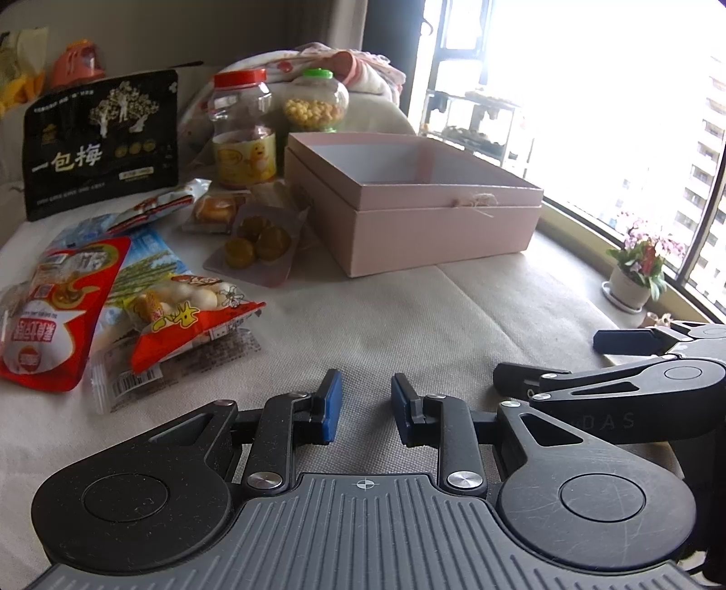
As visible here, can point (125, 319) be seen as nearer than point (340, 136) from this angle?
Yes

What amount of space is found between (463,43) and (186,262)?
3164 mm

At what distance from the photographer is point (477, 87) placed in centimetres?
194.9

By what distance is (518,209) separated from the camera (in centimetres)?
28.4

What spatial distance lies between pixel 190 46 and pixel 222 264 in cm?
112.0

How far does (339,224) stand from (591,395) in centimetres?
19.2

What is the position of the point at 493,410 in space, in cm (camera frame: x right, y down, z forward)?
(6.8, 5.8, 16.2)

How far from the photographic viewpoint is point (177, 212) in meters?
0.31

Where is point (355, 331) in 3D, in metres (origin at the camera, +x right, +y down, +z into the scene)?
(-0.005, 0.019, 0.202)

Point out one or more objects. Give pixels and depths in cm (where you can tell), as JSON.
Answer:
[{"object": "open pink box", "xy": [432, 226], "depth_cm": 25.2}, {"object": "black plum pouch", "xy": [101, 141], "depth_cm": 30.0}, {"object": "red pouch", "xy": [59, 309]}, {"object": "potted plant", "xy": [634, 272], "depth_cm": 129.9}, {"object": "red-lidded jar", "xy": [243, 131], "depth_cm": 35.7}, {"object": "small cake packet", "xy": [213, 210], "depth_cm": 27.9}]

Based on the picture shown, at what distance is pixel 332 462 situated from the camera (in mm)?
133

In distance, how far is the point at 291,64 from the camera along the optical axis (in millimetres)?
444

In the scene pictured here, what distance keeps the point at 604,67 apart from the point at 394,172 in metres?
2.40

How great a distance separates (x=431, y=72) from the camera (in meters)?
2.74

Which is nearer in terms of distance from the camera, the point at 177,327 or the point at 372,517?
the point at 372,517

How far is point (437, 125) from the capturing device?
100.25 inches

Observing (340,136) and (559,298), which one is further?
(340,136)

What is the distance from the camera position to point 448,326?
213 mm
